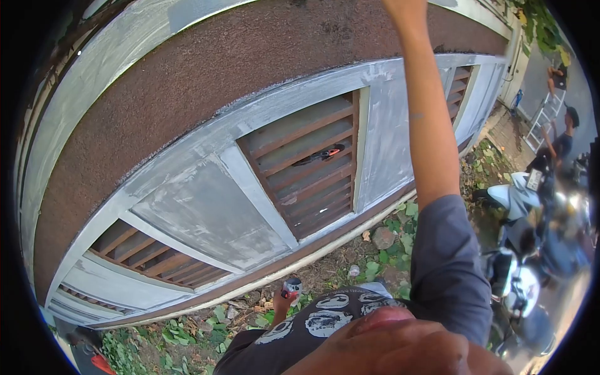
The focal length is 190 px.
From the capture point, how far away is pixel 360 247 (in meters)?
1.497

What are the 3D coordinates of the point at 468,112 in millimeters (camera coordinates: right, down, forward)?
(1180, -533, 888)

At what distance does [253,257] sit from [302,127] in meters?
0.701

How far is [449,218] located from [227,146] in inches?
17.24

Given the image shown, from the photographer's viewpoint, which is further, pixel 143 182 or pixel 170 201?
pixel 170 201

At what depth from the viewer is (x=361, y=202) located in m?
0.985

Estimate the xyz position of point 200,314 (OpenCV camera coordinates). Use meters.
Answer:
(-0.906, 1.136, 1.277)

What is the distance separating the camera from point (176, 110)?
28.7 cm

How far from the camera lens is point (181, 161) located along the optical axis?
0.361 m

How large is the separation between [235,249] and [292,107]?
0.637m

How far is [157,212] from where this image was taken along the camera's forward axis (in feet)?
1.391

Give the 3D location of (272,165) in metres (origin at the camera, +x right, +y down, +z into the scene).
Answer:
(-0.084, -0.067, 0.576)

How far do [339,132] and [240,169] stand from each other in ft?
1.142

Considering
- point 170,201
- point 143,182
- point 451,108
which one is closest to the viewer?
point 143,182

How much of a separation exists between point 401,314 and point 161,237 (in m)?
0.675

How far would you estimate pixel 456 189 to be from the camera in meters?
0.245

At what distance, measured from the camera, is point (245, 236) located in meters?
0.726

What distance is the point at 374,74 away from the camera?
40.2cm

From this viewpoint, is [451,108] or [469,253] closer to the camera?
[469,253]

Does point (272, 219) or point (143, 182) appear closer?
point (143, 182)

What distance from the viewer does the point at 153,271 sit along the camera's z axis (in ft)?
2.145

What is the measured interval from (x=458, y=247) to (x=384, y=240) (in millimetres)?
1419

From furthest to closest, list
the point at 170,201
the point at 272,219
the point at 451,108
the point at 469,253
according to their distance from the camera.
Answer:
the point at 451,108
the point at 272,219
the point at 170,201
the point at 469,253
